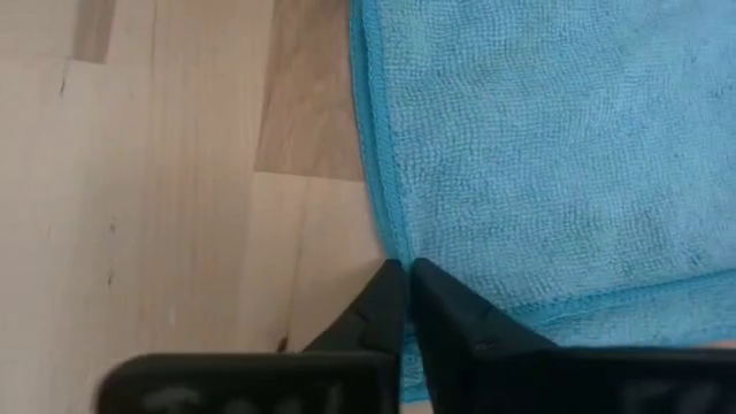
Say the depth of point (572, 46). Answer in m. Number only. 0.114
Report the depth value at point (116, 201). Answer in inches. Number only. 3.4
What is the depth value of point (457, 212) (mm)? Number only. 105
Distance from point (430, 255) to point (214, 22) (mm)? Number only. 84
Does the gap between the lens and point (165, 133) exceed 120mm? Nope
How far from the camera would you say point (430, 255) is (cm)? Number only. 10.3
